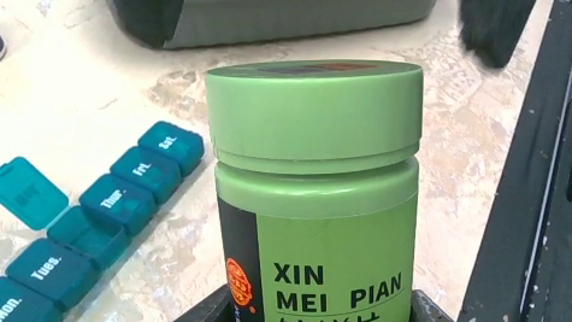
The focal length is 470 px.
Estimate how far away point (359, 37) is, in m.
0.46
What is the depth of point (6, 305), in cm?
24.9
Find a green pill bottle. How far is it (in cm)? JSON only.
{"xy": [316, 138], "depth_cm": 8.8}
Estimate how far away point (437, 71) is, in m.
0.44
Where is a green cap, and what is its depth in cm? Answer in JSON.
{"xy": [335, 116], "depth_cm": 8.7}
